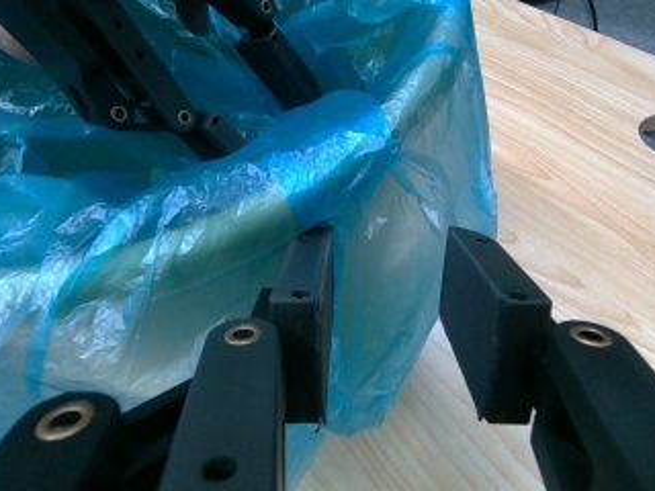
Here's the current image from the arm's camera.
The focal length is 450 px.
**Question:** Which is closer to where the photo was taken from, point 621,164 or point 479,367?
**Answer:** point 479,367

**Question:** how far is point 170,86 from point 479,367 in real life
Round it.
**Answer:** approx. 13 centimeters

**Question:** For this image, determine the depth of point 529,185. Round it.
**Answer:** approx. 33 centimeters

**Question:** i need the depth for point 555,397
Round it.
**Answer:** approx. 7 centimeters

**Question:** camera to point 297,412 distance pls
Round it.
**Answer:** approx. 8 centimeters

